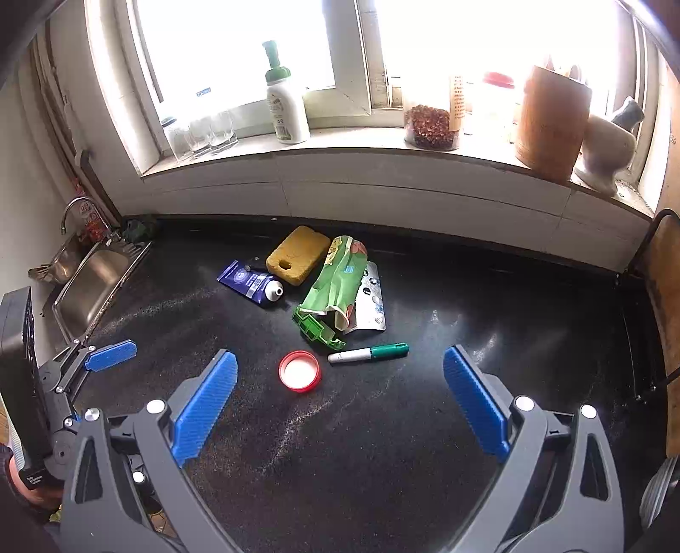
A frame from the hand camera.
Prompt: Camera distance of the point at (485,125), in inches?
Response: About 12 in.

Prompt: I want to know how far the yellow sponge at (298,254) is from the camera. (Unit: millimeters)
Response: Somewhere near 399 mm.

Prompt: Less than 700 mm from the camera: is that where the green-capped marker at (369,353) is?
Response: yes

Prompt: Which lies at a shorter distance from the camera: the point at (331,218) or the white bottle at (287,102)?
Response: That would be the white bottle at (287,102).

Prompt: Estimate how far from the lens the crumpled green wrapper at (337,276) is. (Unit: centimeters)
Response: Somewhere near 34 cm.

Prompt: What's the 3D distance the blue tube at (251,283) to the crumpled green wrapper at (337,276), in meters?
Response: Just about 0.16 m.

